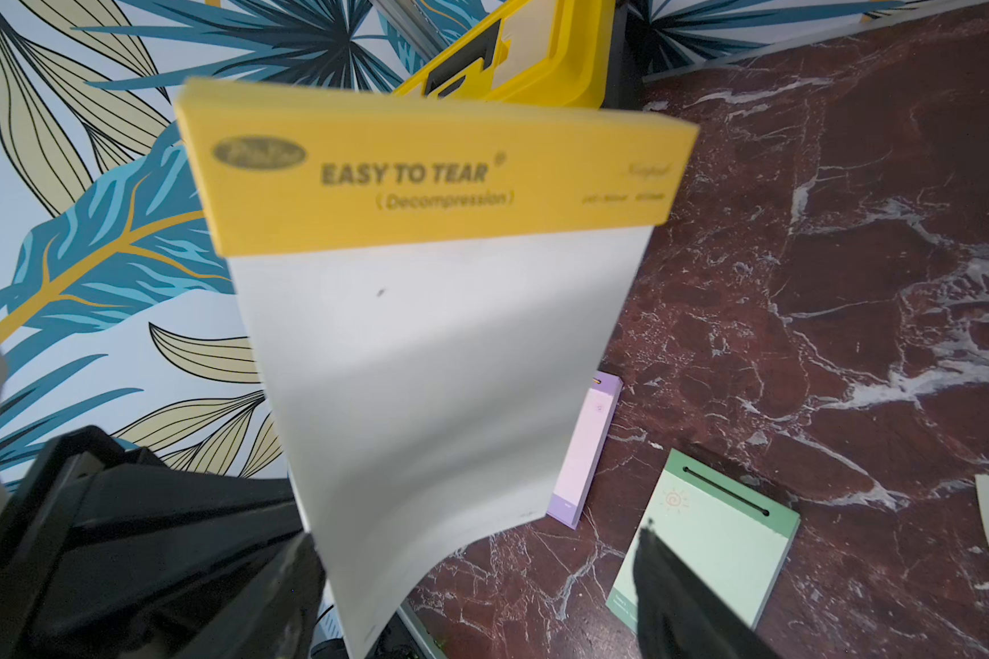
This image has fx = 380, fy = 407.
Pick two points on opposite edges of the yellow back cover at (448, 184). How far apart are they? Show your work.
Actual size ~ 8.4 cm
Edge pixels: (191, 166), (672, 200)
Size in the image = sqrt((672 - 191)**2 + (200 - 166)**2) = 482 px
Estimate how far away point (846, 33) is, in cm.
36.5
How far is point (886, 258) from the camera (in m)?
0.30
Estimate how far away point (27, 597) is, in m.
0.09
